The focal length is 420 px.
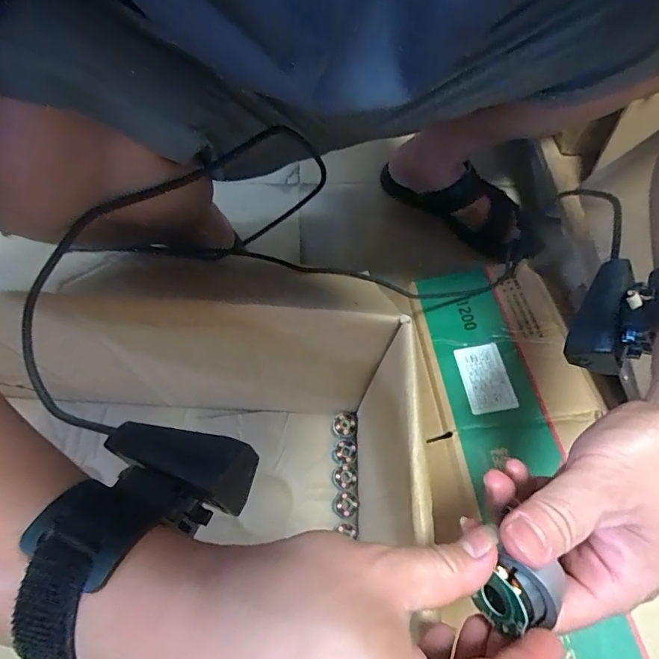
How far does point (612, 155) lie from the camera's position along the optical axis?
1.840 ft

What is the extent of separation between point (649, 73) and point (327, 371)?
41.0 cm

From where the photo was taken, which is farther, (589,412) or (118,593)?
(589,412)

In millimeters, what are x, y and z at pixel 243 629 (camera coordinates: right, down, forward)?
(-28, 100, 140)

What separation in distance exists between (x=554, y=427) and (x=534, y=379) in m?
0.06

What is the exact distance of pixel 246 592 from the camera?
147mm

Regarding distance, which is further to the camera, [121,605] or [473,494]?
[473,494]

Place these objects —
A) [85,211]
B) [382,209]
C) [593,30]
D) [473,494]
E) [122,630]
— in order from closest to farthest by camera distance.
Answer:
[122,630], [85,211], [593,30], [473,494], [382,209]

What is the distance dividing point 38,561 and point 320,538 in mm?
100

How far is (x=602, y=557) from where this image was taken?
19.0 cm

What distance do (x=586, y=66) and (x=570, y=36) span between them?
32mm

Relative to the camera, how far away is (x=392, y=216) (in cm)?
71.9

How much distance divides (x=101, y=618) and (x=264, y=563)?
2.17 inches

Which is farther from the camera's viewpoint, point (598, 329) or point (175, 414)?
point (175, 414)

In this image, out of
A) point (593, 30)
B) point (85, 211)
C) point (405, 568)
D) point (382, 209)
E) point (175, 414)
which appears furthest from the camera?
point (382, 209)

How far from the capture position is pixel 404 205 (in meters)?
0.72

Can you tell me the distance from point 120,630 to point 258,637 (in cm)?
4.6

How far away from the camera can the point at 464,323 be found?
529 mm

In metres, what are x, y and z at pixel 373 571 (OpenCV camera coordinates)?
(0.017, 0.091, 0.160)

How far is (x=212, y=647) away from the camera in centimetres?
13.9

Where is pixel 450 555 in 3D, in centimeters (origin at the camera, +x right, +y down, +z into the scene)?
(5.1, 9.4, 17.5)

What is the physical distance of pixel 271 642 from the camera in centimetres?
13.8

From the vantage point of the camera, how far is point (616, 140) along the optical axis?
1.819ft
